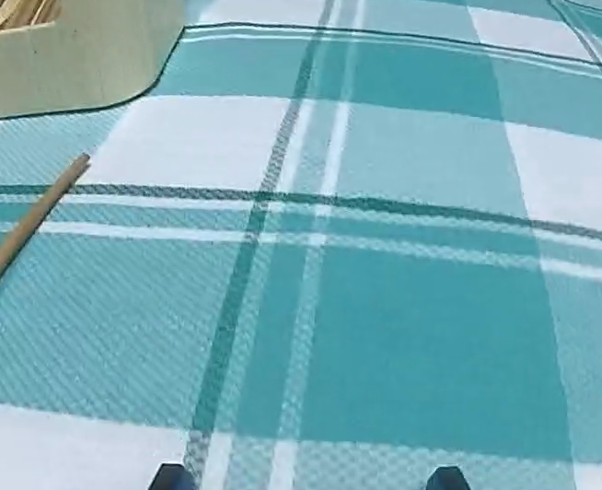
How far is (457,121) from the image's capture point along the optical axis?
0.248m

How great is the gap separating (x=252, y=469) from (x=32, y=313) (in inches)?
3.47

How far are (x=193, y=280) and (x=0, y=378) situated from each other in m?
0.067

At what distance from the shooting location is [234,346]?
6.11 inches

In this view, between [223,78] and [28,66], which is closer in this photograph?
[28,66]

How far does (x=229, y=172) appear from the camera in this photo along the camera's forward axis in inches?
8.51

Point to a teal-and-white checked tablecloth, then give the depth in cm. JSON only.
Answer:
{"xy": [410, 280], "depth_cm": 17.4}

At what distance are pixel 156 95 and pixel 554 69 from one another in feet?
0.737

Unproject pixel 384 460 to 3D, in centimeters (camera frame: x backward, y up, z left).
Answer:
(-13.0, -5.2, -2.0)

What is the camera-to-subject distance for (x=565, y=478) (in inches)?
4.89

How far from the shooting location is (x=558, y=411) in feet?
0.457

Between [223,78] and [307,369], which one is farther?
[223,78]

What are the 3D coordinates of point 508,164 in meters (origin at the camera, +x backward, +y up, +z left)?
(-0.224, 0.035, -0.086)

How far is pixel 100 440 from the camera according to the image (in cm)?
13.2

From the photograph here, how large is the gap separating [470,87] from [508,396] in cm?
18.2

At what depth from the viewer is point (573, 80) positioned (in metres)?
0.293

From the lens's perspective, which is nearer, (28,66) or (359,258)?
(359,258)

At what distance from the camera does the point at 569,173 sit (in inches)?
8.76
